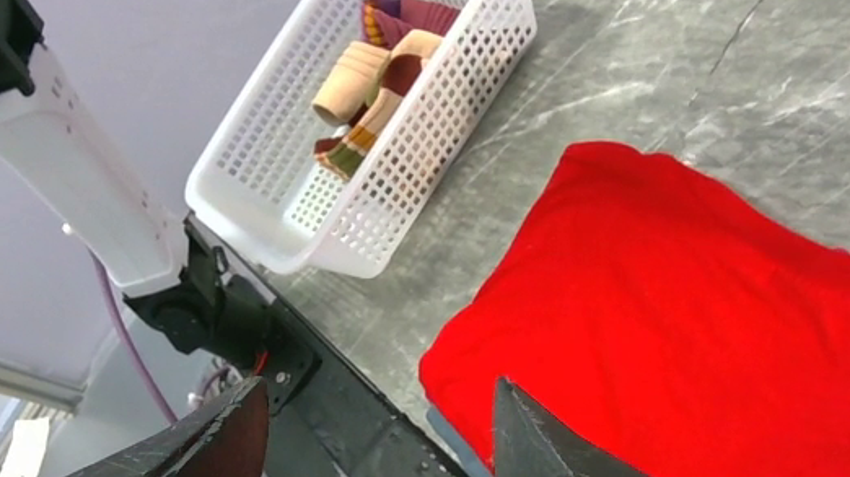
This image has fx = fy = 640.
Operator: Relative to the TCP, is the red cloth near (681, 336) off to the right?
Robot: Yes
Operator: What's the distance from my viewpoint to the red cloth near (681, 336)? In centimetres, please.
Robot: Around 34.8 cm
